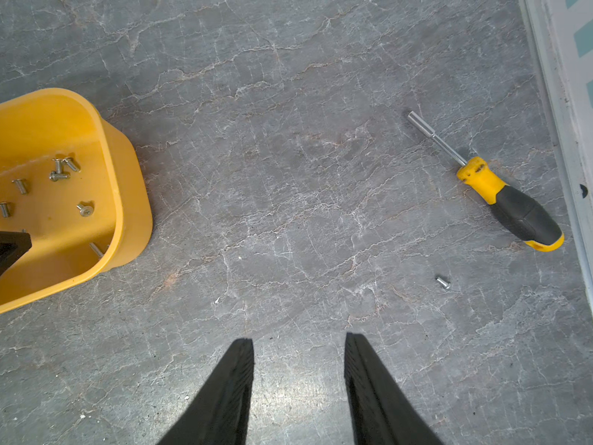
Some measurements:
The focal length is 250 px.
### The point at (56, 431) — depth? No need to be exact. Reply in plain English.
It's about 27 cm away.

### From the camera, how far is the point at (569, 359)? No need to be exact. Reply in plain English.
It's 25 cm away.

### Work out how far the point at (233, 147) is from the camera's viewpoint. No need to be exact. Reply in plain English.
About 28 cm.

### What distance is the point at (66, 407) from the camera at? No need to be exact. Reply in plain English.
27 cm or so.

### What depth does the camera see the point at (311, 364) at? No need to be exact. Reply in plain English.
Looks like 26 cm.

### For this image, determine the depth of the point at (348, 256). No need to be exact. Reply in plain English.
It's 26 cm away.

